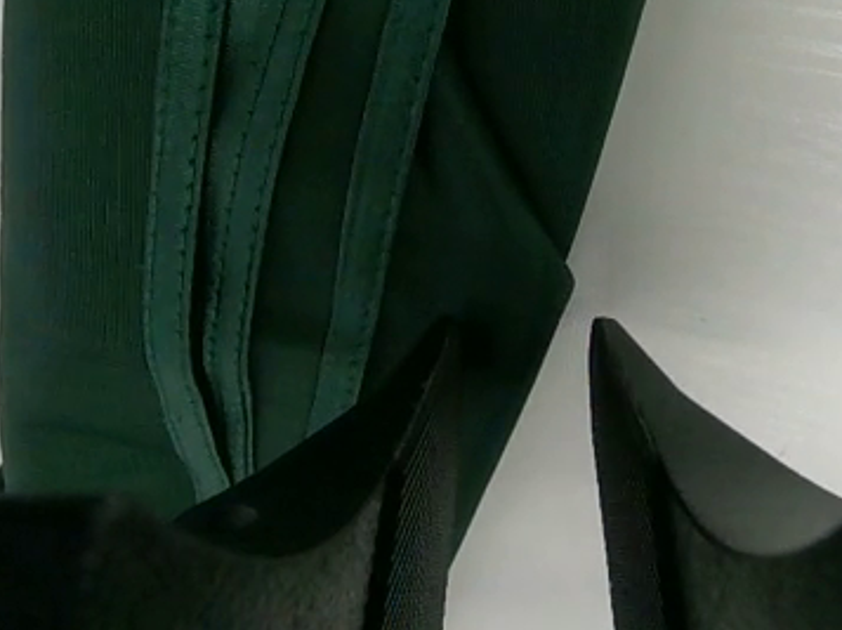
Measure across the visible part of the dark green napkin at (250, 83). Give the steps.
Real size ≈ 9.1 cm
Endpoints: (4, 80), (615, 89)
Size in the image = sqrt((615 - 4)^2 + (89 - 80)^2) = 611 px
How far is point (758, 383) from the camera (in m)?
0.157
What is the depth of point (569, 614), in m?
0.193
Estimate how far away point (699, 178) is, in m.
0.142
